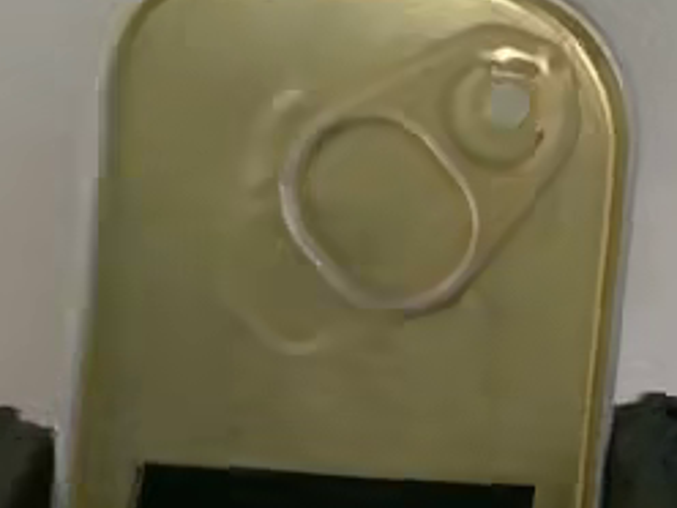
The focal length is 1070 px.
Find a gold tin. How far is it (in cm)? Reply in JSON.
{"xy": [334, 405], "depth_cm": 11.3}
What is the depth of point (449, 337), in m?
0.11
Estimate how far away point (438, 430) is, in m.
0.11
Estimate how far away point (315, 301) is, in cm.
11.3
